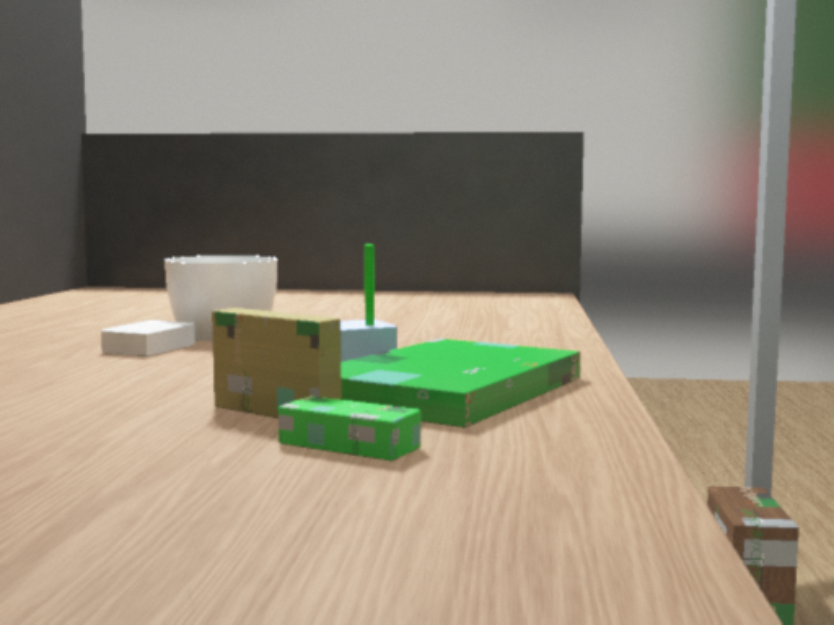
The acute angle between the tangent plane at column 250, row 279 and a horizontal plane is 88°.
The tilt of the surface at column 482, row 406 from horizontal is 90°.
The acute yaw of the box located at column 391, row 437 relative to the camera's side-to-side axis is 29°.
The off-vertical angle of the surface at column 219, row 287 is 4°.
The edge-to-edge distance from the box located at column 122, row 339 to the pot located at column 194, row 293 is 0.7 inches.
